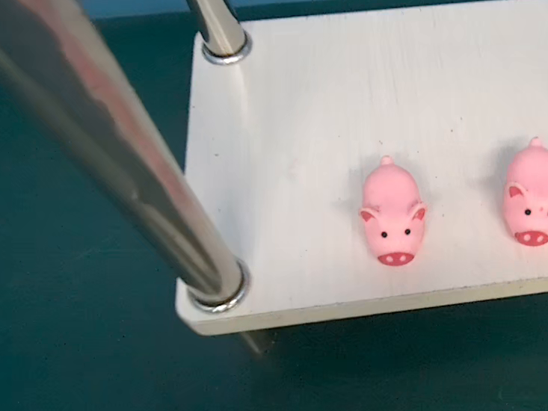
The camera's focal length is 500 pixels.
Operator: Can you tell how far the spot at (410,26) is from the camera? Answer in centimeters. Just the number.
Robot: 33.6
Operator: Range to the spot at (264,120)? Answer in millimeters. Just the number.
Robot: 318
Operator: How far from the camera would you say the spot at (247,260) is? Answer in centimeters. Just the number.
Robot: 27.1
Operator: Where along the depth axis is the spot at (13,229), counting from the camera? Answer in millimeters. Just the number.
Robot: 406
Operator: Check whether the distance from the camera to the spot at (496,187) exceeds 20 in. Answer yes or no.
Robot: No.
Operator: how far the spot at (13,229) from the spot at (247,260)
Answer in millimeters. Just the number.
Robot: 202
